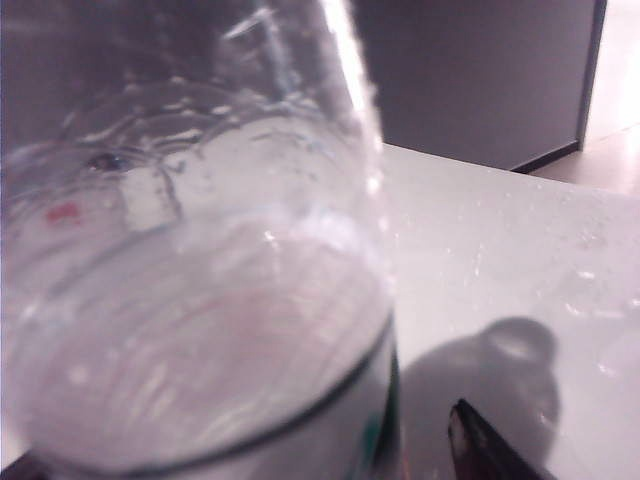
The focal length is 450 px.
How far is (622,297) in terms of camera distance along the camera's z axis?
252mm

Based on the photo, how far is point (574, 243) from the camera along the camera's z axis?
29.9cm

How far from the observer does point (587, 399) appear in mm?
202

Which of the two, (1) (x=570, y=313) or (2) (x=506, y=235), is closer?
(1) (x=570, y=313)

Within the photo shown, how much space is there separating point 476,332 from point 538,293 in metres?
0.050

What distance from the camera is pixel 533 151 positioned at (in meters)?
2.182

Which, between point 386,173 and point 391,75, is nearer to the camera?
point 386,173

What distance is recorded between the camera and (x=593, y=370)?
21.4 cm

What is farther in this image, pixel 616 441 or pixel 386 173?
pixel 386 173

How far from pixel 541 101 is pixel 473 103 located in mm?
465

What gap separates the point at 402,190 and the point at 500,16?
163.0cm

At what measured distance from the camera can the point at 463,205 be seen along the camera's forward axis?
36.1cm

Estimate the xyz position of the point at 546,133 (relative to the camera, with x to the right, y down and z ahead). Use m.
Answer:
(1.053, -0.501, 2.180)

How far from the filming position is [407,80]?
157.3 cm

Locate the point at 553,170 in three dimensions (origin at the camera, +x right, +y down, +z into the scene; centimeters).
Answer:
(111.1, -33.2, 223.0)

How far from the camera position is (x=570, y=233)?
309 millimetres

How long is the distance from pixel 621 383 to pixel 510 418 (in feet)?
0.182
